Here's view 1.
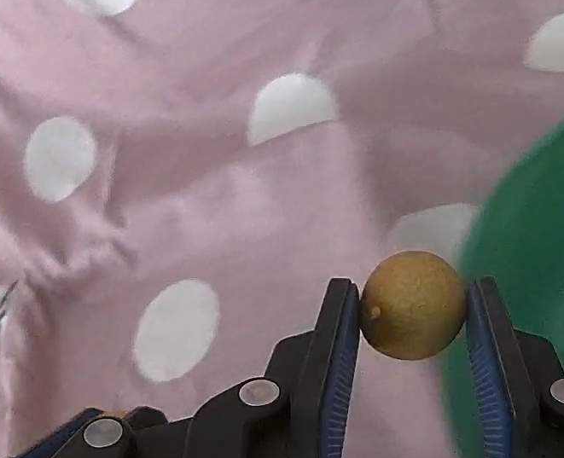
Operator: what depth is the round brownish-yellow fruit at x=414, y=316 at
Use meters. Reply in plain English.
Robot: By my estimate, the round brownish-yellow fruit at x=414, y=316 is 0.110 meters from the camera.
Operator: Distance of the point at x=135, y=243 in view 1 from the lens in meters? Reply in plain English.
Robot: The distance from the camera to the point at x=135, y=243 in view 1 is 0.366 meters.
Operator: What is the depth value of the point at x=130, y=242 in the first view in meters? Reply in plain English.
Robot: The point at x=130, y=242 in the first view lies at roughly 0.366 meters from the camera.
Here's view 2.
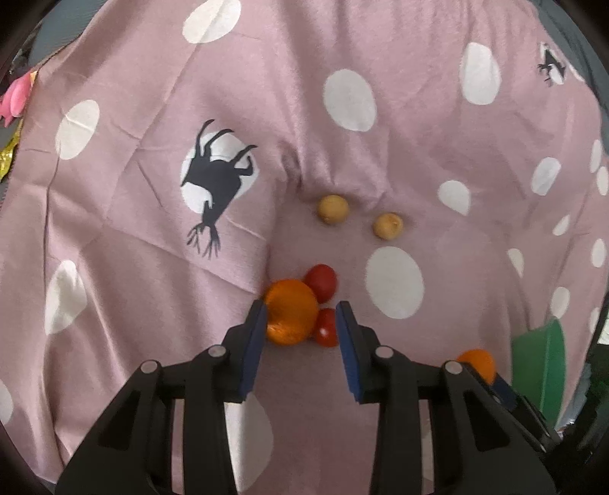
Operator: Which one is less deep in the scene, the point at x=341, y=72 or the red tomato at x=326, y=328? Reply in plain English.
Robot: Between the red tomato at x=326, y=328 and the point at x=341, y=72, the nearer to the camera turns out to be the red tomato at x=326, y=328.
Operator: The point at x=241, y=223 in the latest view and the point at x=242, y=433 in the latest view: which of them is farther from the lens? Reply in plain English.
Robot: From the camera's viewpoint, the farther of the point at x=241, y=223 in the latest view and the point at x=242, y=433 in the latest view is the point at x=241, y=223 in the latest view.
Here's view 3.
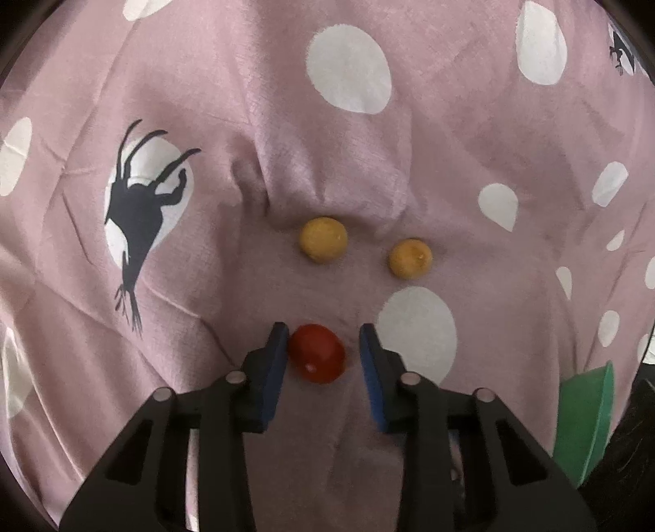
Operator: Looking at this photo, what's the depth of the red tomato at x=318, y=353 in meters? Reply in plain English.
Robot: Looking through the camera, the red tomato at x=318, y=353 is about 0.110 meters away.
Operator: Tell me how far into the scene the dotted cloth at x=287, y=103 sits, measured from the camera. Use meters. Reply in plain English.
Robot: The dotted cloth at x=287, y=103 is at a depth of 0.104 meters.
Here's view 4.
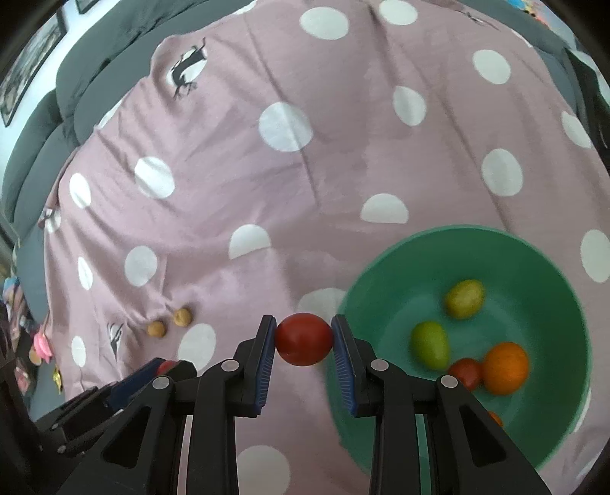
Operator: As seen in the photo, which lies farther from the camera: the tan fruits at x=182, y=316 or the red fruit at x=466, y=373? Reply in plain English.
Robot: Comparing the red fruit at x=466, y=373 and the tan fruits at x=182, y=316, the more distant object is the tan fruits.
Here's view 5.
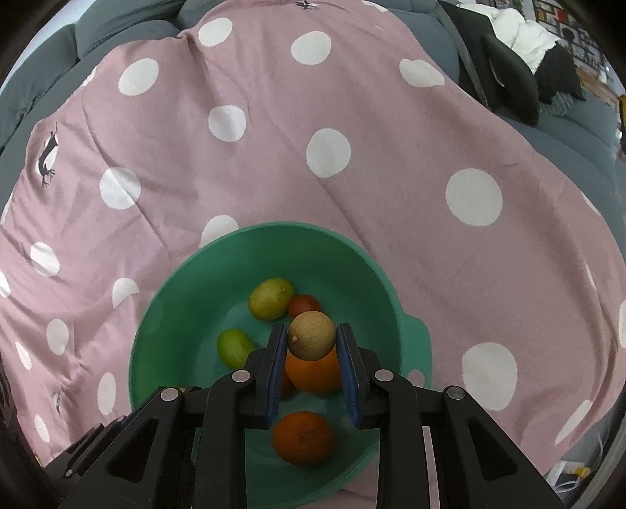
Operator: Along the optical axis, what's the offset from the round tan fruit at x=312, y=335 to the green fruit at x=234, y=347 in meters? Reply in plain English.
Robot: The range offset of the green fruit at x=234, y=347 beyond the round tan fruit at x=312, y=335 is 0.078 meters.
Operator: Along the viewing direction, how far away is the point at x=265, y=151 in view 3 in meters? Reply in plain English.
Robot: By my estimate, the point at x=265, y=151 in view 3 is 0.107 meters from the camera.
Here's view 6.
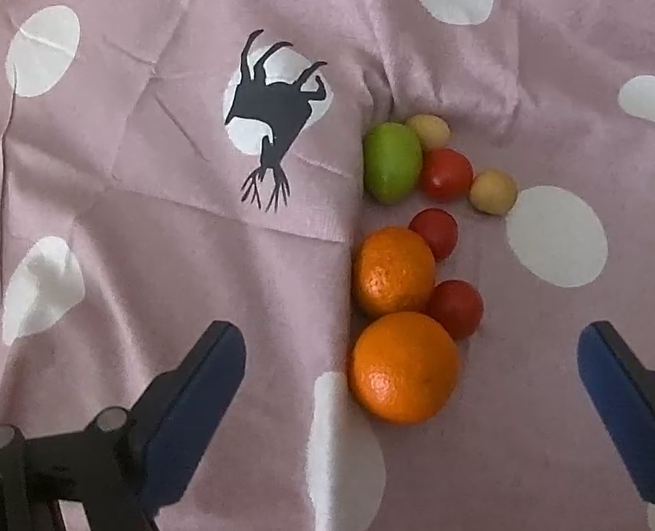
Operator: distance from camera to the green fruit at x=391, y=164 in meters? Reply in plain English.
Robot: Along the camera's viewing axis, the green fruit at x=391, y=164 is 0.226 meters out.
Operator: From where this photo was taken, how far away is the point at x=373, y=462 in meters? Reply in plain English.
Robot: In camera coordinates, the point at x=373, y=462 has a depth of 0.171 meters.
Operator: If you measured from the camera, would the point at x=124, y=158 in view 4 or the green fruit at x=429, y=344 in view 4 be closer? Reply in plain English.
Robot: Of the point at x=124, y=158 in view 4 and the green fruit at x=429, y=344 in view 4, the one in front from the camera's view is the green fruit at x=429, y=344 in view 4.
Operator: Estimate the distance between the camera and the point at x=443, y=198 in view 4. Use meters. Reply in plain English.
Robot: The point at x=443, y=198 in view 4 is at a depth of 0.285 meters.
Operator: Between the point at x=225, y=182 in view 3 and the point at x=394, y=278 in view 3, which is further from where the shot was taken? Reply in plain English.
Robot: Between the point at x=394, y=278 in view 3 and the point at x=225, y=182 in view 3, the greater distance from the camera belongs to the point at x=394, y=278 in view 3.
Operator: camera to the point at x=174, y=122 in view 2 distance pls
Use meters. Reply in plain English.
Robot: By my estimate, the point at x=174, y=122 in view 2 is 0.166 meters from the camera.
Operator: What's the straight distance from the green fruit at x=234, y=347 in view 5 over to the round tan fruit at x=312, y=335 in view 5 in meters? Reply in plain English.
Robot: The green fruit at x=234, y=347 in view 5 and the round tan fruit at x=312, y=335 in view 5 sit about 0.107 meters from each other.
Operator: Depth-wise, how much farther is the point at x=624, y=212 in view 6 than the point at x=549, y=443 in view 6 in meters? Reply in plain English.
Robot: The front-to-back separation from the point at x=549, y=443 in view 6 back to the point at x=624, y=212 in view 6 is 0.062 meters.
